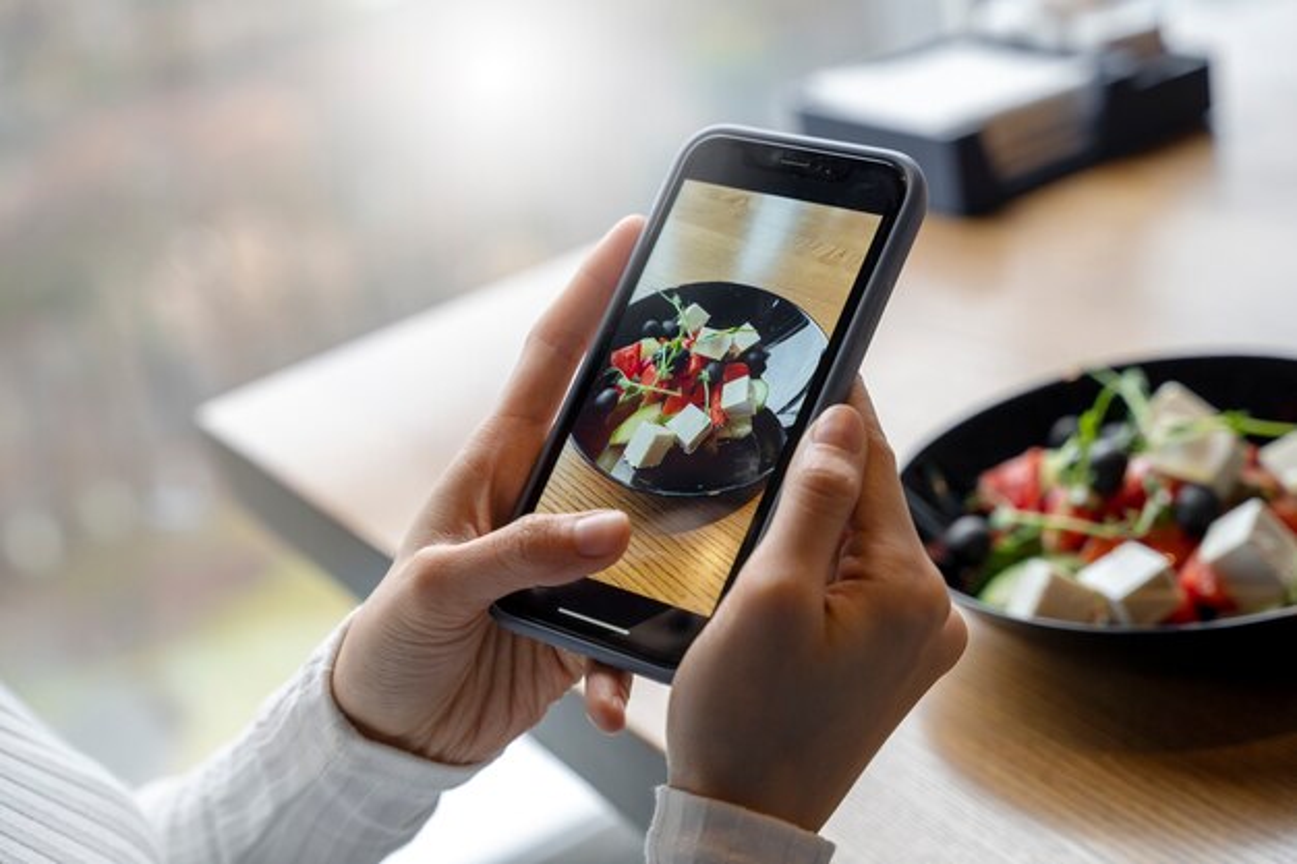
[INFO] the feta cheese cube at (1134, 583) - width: 1.1 inches
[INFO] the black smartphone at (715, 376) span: 5.9 inches
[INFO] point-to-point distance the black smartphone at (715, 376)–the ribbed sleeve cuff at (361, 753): 5.9 inches
